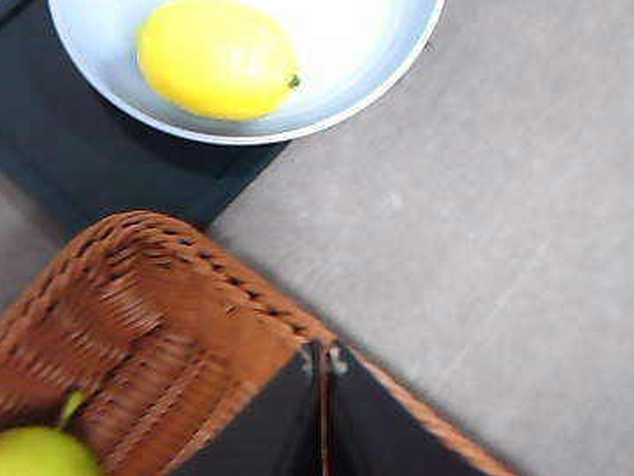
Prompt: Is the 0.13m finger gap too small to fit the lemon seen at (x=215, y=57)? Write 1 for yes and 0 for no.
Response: 0

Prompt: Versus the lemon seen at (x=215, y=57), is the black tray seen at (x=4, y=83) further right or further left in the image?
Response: left

